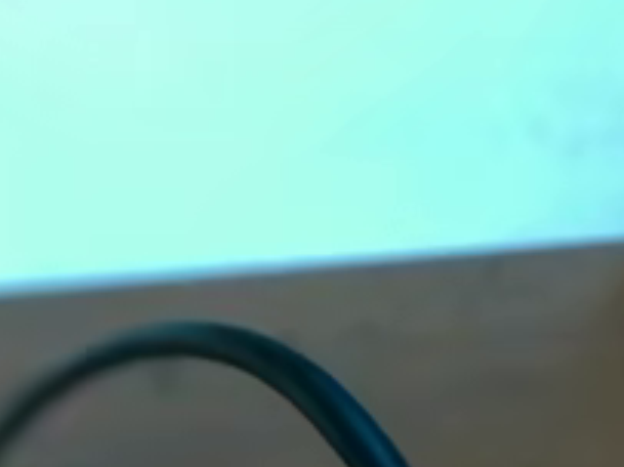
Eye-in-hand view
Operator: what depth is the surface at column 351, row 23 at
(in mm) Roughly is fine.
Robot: The depth is 650 millimeters.
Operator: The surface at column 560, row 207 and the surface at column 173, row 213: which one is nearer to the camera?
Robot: Should be the surface at column 173, row 213.
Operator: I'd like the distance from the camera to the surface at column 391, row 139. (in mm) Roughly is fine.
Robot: Roughly 741 millimeters.
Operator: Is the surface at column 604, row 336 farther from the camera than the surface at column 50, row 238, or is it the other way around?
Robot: I think the surface at column 604, row 336.
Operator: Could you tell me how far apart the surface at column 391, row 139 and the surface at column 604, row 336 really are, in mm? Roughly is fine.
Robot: Best guess: 278 millimeters.
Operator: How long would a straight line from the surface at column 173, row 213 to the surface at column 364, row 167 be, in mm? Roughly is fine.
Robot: roughly 144 millimeters
